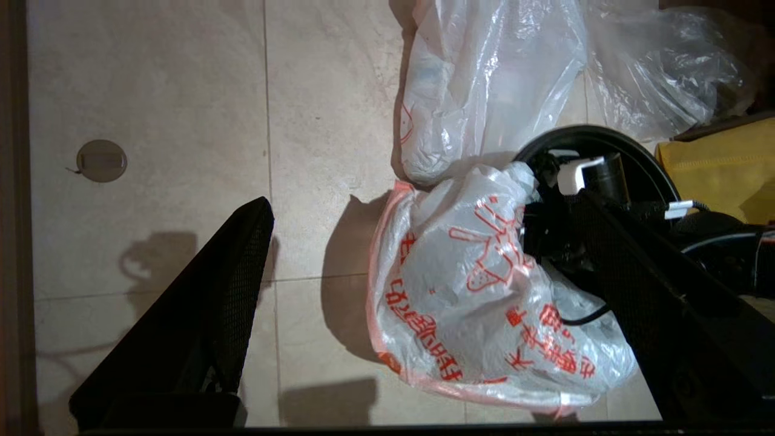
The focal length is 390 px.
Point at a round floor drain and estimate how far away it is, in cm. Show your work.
Position in the image: (102, 160)
Edge pixels: (99, 182), (104, 139)
Span in pixels = √((104 - 99)² + (182 - 139)²) = 43 px
Real span ≈ 6.0 cm
Distance = focal length · real span / span in pixels = 390 · 6.0 / 43 = 54.4 cm
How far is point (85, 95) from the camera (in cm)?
53.1
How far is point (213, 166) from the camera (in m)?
0.58
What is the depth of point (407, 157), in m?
0.60
